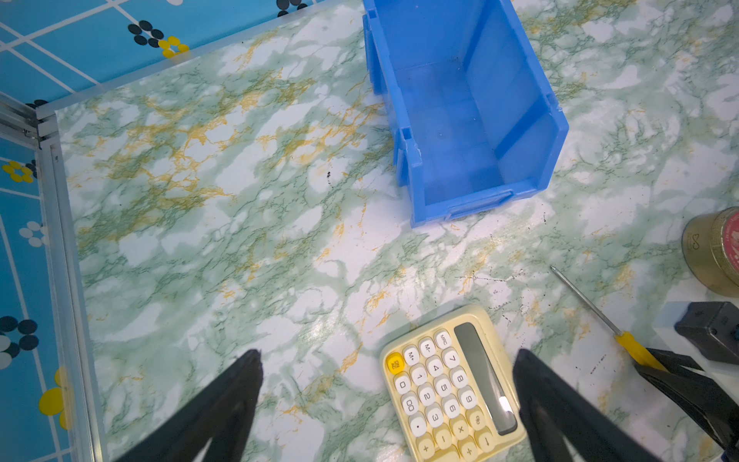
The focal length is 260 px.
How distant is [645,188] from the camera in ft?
1.13

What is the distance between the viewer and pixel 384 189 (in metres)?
0.34

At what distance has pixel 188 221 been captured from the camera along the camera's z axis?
329mm

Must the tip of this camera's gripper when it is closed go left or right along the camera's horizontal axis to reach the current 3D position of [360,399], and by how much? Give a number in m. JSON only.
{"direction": "left", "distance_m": 0.025}

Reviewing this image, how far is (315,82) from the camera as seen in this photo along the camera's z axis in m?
0.38

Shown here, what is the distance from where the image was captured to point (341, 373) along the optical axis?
0.29m

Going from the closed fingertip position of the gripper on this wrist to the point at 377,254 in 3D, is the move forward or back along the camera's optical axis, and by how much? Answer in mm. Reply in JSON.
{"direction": "forward", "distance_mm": 228}

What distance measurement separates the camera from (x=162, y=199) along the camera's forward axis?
335 millimetres

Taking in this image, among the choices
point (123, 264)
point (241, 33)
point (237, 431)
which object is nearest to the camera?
point (237, 431)

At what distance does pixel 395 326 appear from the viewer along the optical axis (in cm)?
30.3

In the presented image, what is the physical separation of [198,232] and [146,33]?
28.8 centimetres

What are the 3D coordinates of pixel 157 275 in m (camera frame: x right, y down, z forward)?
(-0.277, 0.069, 0.314)

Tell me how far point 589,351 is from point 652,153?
27.0 cm

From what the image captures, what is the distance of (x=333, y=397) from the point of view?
0.29m

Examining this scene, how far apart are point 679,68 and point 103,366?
0.86 m

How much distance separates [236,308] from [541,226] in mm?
388

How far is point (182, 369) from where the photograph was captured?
293 millimetres

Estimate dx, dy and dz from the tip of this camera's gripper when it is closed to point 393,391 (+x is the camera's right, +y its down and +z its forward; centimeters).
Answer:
(1.0, 12.2, 17.6)

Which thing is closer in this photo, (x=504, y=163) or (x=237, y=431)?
(x=237, y=431)

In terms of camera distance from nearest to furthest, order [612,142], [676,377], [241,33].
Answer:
[676,377], [612,142], [241,33]

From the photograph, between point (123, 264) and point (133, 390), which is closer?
point (133, 390)

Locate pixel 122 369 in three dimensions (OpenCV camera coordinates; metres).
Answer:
(-0.296, 0.163, 0.292)

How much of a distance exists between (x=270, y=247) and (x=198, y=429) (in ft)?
0.90

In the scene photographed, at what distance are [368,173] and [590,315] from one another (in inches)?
12.38

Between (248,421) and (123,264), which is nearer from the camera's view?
(248,421)

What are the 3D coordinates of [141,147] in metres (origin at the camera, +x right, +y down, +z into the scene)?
(-0.331, -0.086, 0.351)

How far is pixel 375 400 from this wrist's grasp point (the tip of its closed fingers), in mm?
238
